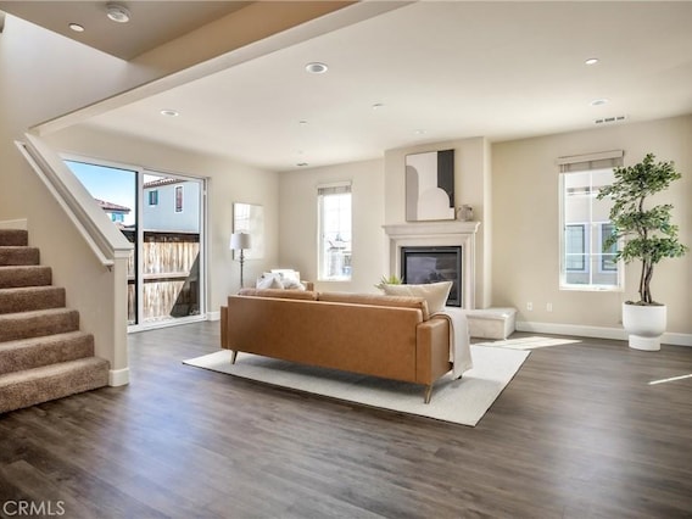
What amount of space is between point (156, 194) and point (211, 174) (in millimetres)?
1024

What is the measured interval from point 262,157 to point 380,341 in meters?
4.94

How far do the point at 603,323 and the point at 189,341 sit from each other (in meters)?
5.46

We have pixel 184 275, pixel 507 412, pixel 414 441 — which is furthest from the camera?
pixel 184 275

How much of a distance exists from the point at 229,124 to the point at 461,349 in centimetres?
394

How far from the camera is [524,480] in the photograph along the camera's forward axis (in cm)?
208

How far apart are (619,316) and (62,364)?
6.32 m

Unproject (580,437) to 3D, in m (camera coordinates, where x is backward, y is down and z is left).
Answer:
(-2.58, 1.09, -1.43)

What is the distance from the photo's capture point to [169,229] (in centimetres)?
657

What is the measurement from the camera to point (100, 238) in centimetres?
361

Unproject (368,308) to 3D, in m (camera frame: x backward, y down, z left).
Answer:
(-3.35, 0.40, -0.18)

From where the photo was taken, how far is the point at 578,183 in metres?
5.87

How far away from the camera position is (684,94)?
443 cm

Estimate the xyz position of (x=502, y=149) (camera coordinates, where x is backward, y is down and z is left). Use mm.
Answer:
(-6325, -1661, -2356)

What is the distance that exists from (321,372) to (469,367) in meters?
1.36

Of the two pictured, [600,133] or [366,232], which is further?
[366,232]

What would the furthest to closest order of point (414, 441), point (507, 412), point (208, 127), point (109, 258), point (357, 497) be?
1. point (208, 127)
2. point (109, 258)
3. point (507, 412)
4. point (414, 441)
5. point (357, 497)

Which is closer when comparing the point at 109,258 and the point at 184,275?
the point at 109,258

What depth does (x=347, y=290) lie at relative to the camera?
7.71 metres

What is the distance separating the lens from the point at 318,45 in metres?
3.30

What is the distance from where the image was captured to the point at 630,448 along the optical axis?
7.98 ft

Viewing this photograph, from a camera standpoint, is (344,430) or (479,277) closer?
(344,430)

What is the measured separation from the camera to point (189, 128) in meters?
5.50
